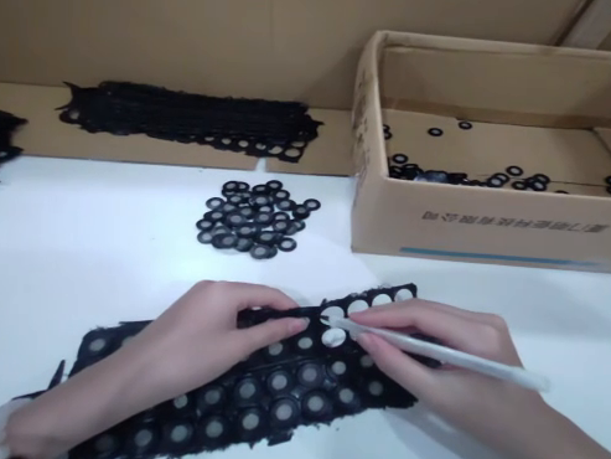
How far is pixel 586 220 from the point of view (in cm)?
28.0

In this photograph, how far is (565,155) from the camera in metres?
0.479

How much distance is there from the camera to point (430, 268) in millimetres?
385

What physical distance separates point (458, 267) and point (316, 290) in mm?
140

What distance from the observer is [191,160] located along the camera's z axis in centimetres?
45.7

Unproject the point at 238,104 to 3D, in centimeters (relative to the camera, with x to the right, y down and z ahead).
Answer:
(-9.7, -23.6, 52.8)

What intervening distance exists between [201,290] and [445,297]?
8.38 inches

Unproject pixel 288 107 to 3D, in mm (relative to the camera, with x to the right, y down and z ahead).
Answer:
(-25, -231, 527)

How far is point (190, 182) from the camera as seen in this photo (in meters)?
0.435

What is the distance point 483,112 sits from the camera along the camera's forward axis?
0.503 m

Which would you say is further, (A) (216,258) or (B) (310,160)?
(B) (310,160)

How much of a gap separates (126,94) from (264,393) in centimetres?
48.7

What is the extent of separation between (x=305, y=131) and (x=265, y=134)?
53mm

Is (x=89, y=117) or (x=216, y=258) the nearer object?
(x=216, y=258)

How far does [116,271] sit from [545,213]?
1.177 ft

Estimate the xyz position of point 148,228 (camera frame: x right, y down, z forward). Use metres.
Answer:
(-0.152, -0.003, 0.397)

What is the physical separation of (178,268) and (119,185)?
5.79 inches

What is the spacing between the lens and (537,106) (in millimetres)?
482

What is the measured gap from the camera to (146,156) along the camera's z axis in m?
0.456

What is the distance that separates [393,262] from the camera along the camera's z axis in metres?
0.392
